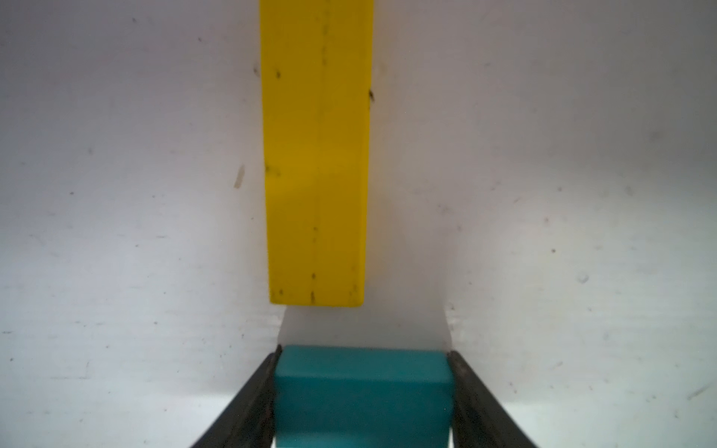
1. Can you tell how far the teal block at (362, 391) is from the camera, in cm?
approximately 7.8 cm
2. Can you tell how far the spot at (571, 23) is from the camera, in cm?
approximately 7.3 cm
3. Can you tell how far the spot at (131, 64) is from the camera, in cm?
approximately 7.6 cm
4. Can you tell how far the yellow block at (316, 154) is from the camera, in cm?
approximately 6.9 cm
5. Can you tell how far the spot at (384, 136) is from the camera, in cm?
approximately 7.9 cm
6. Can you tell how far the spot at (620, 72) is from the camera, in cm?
approximately 7.5 cm
